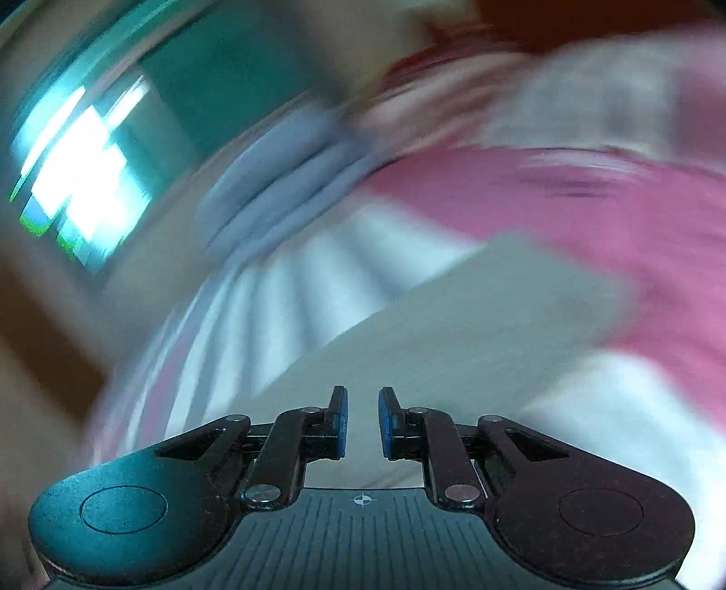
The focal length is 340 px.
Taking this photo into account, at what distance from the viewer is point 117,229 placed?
60.48 inches

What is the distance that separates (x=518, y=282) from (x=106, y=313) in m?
2.04

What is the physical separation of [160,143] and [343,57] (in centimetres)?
109.6

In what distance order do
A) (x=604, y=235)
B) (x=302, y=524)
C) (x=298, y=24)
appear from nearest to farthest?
1. (x=302, y=524)
2. (x=604, y=235)
3. (x=298, y=24)

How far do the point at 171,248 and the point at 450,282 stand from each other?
1.79m

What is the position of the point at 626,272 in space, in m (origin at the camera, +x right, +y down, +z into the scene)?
(0.182, -0.027, 0.183)

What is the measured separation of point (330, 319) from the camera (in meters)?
0.33

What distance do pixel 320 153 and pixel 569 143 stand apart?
2.171ft

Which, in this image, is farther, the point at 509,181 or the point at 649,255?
the point at 509,181

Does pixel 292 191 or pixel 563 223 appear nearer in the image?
pixel 563 223

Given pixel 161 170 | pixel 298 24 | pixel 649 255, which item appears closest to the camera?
pixel 649 255

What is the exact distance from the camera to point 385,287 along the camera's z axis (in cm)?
31.6

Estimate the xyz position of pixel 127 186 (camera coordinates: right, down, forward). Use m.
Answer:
(-1.345, -0.706, 1.467)

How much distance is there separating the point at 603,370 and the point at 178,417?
436 millimetres

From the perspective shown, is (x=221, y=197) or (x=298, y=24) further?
(x=298, y=24)

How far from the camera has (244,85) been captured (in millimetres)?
1444

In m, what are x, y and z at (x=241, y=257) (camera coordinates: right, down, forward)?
(-0.344, -0.149, 0.888)

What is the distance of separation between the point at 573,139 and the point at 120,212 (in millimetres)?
2073

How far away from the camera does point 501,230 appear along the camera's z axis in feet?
0.94

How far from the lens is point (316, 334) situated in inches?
12.60

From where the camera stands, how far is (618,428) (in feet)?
0.38

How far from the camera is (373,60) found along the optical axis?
4.856ft

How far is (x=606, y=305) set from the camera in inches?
6.76
